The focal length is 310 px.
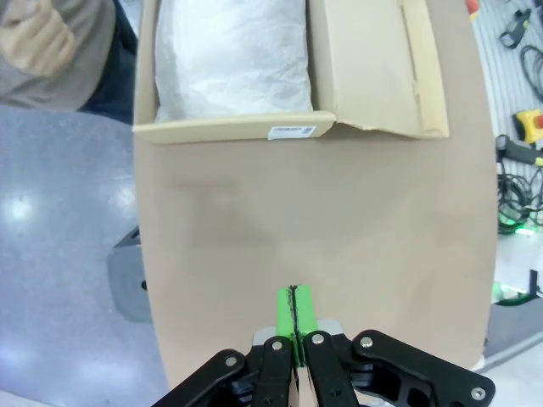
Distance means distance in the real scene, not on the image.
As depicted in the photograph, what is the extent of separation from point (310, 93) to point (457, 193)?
30.3cm

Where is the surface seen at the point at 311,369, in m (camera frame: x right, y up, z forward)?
(0.012, -0.051, 0.089)

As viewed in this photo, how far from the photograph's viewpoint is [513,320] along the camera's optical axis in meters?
1.491

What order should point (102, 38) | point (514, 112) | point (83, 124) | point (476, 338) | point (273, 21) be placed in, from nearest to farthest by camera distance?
1. point (273, 21)
2. point (102, 38)
3. point (476, 338)
4. point (514, 112)
5. point (83, 124)

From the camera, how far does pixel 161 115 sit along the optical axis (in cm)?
35.5

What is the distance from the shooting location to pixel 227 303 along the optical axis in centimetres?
43.8

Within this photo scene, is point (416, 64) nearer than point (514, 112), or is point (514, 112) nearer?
point (416, 64)

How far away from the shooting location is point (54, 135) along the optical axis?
4.021 ft

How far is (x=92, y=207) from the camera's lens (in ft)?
4.155

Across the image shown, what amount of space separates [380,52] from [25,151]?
1.663 metres

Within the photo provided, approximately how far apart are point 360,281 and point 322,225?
10.6cm

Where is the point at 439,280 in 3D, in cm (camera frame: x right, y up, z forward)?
(28.2, -12.1, 46.3)

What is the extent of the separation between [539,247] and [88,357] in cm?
192.0

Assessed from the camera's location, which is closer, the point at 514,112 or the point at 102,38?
the point at 102,38

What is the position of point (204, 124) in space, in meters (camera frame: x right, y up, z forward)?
(-0.069, 0.085, 0.297)

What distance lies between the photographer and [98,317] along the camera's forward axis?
130.6cm

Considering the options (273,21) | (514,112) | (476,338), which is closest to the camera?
(273,21)

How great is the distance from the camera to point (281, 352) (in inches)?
3.92

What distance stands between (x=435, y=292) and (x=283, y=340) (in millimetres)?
460

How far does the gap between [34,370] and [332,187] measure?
2.075 meters

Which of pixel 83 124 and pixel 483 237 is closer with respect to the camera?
pixel 483 237

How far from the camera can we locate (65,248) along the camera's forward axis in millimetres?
1264

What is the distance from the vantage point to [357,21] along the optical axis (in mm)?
330
